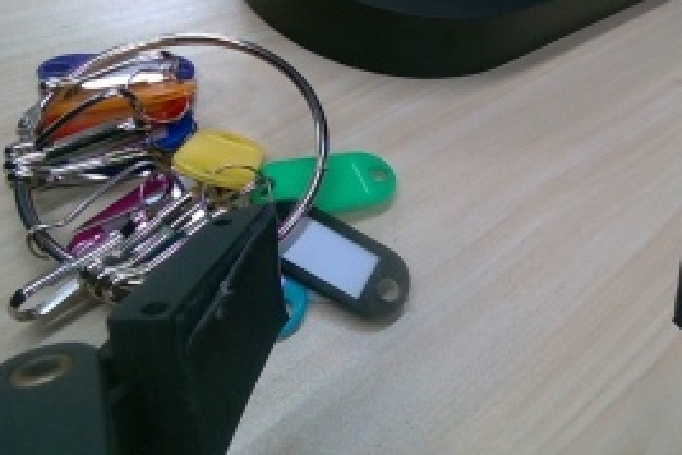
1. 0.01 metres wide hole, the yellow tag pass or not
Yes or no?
No.
